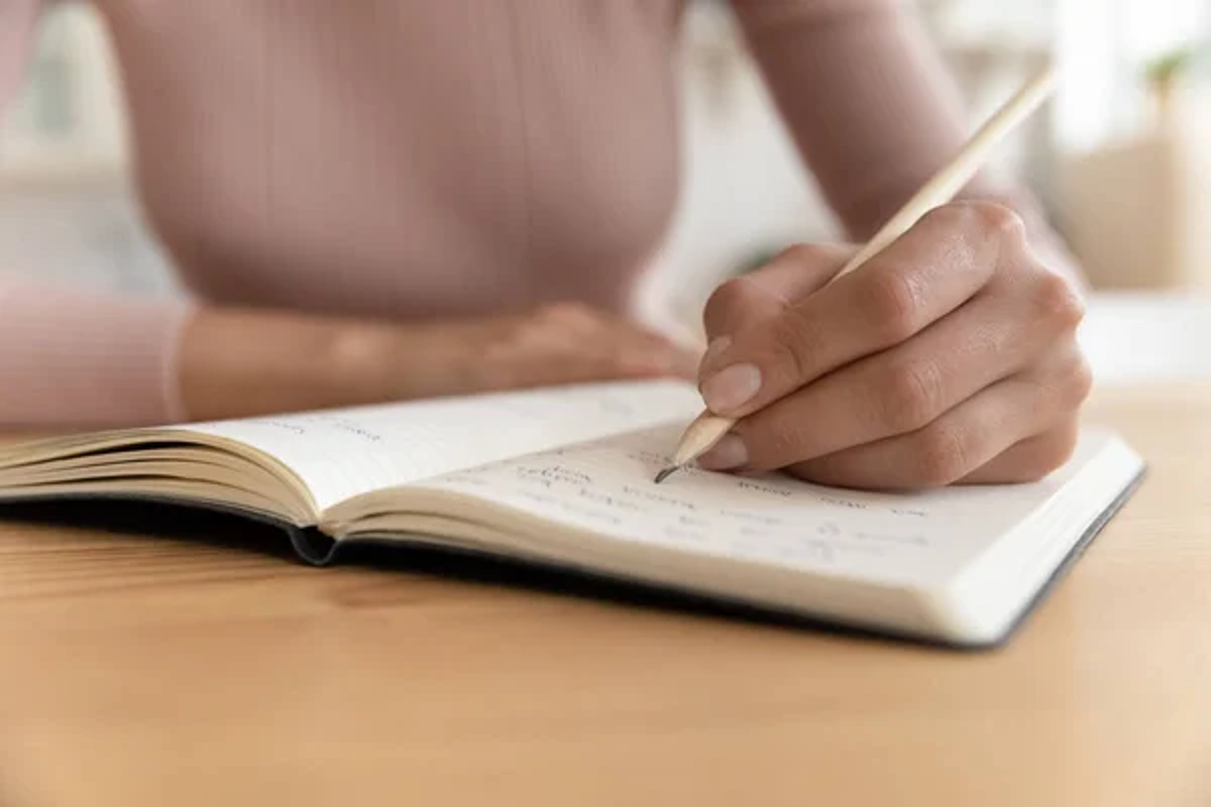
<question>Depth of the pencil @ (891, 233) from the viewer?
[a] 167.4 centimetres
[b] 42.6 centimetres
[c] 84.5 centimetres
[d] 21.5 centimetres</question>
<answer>[b] 42.6 centimetres</answer>
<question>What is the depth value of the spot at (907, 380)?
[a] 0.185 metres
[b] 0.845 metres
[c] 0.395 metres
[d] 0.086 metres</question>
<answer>[c] 0.395 metres</answer>
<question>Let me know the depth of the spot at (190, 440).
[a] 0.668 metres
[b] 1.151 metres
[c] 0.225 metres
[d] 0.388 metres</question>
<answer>[d] 0.388 metres</answer>
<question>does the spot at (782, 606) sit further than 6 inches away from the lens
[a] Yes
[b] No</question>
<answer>[a] Yes</answer>
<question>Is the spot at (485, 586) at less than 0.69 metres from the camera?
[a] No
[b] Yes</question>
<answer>[b] Yes</answer>
